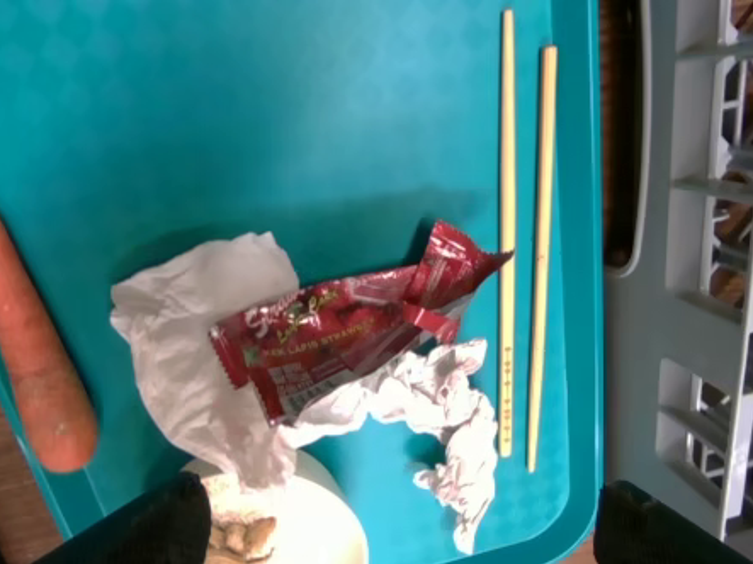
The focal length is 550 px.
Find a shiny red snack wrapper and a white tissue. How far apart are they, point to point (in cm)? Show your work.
Shiny red snack wrapper: at (306, 342), depth ≈ 25.0 cm
White tissue: at (235, 274), depth ≈ 25.6 cm
Gap across the image ≈ 4.6 cm
Depth gap = 25.6 - 25.0 = 0.6 cm
Total distance = √(gap across the image² + depth gap²) = √(4.6² + 0.6²) = 4.6 cm
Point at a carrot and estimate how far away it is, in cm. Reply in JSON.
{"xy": [50, 391], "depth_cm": 24.6}
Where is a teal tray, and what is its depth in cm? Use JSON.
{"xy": [158, 126], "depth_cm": 24.0}
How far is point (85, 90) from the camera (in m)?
0.231
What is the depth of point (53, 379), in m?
0.248
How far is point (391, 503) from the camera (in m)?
0.333
